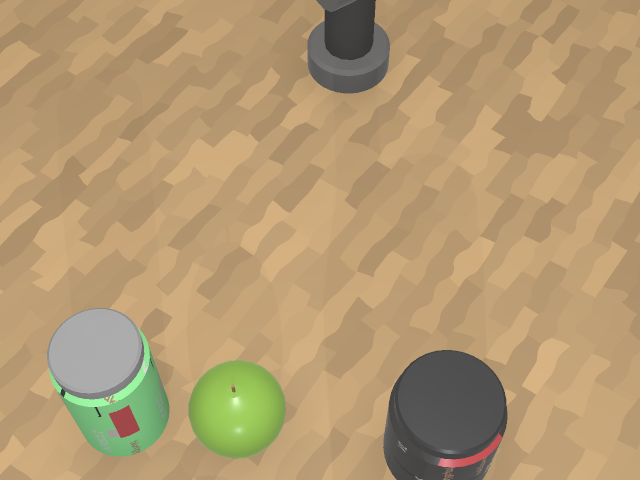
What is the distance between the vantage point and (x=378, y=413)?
797mm

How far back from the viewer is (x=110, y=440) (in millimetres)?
740

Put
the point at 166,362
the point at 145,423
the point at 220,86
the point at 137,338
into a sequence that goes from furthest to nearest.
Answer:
the point at 220,86
the point at 166,362
the point at 145,423
the point at 137,338

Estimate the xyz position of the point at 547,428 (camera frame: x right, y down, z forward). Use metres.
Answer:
(0.191, 0.158, 0.789)

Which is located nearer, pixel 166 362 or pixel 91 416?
pixel 91 416

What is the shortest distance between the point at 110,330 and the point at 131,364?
3.3 cm

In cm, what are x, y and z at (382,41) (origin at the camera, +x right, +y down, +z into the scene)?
(6.5, -20.7, 97.9)

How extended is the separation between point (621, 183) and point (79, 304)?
1.744 ft

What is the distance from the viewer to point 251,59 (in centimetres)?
101.3

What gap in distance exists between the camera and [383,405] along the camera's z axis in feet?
2.627

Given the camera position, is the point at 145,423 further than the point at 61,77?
No

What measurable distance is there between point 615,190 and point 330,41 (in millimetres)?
320

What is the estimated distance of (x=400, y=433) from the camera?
69.5 cm

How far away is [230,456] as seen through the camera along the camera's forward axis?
0.742 m

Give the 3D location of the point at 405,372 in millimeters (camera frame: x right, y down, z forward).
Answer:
(64, 99, 702)

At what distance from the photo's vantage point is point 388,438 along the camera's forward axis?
2.395 ft

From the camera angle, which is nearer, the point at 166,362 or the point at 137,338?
the point at 137,338

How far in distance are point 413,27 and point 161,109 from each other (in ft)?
0.958

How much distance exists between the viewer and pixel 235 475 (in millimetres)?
769

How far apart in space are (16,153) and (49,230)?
0.341ft

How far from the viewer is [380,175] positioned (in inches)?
36.62

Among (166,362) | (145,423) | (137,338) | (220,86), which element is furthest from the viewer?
(220,86)

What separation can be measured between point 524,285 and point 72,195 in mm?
441
